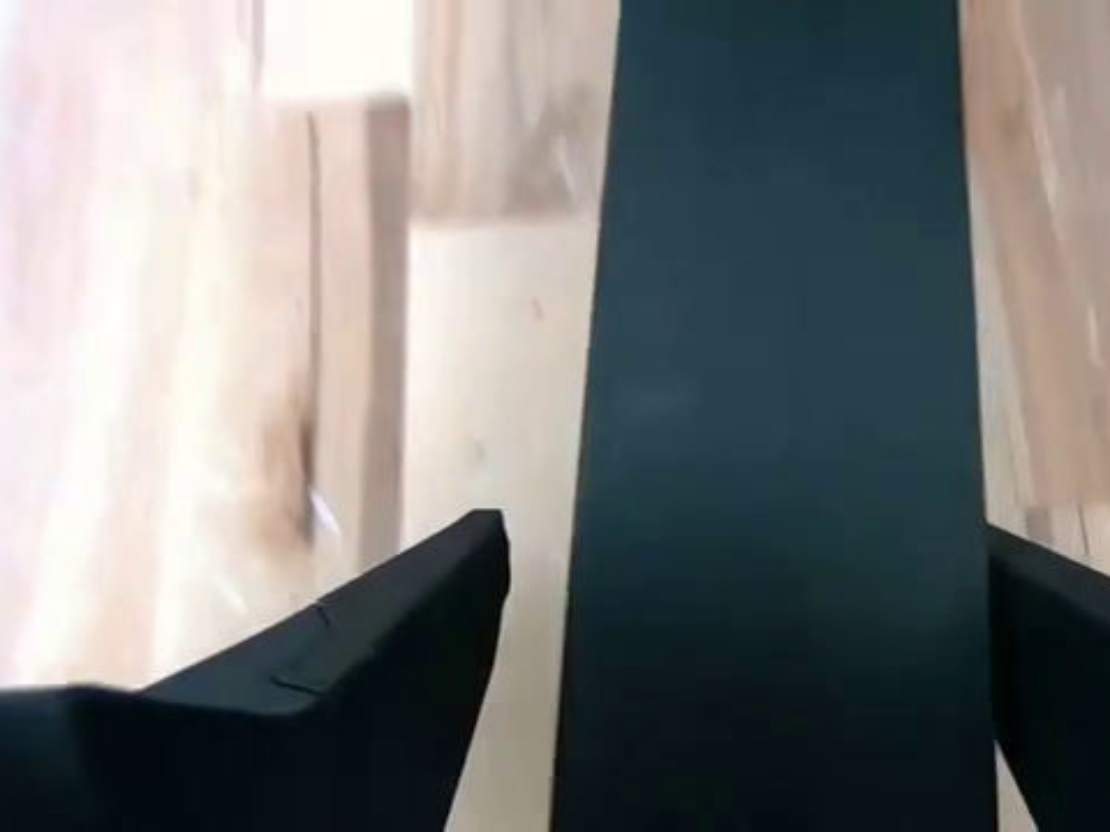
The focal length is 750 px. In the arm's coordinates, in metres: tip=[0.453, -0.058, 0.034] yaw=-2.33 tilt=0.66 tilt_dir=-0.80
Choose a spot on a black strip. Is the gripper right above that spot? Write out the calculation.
Black strip: pixel (775, 692)
Going straight down, the gripper lands at: (734, 553)
Error right in the picture ≈ 0.002 m
Error up in the picture ≈ -0.018 m
Picture right, in the arm's axes = (cos(yaw), sin(yaw)) = (cos(-2.33), sin(-2.33)) = (-0.688, -0.725)
Picture up, in the arm's axes = (-sin(yaw), cos(yaw)) = (0.725, -0.688)
Move = error right × picture right + error up × picture up = 0.002 × (-0.688, -0.725) + (-0.018) × (0.725, -0.688) = (-0.014, 0.011) m
New position = tip + move = (0.453, -0.058) + (-0.014, 0.011) = (0.439, -0.047) m
Length of the move = √((-0.014)² + 0.011²) = 0.018 m
Lined up (within 0.02 m)? 0.018 < 0.02, so yes
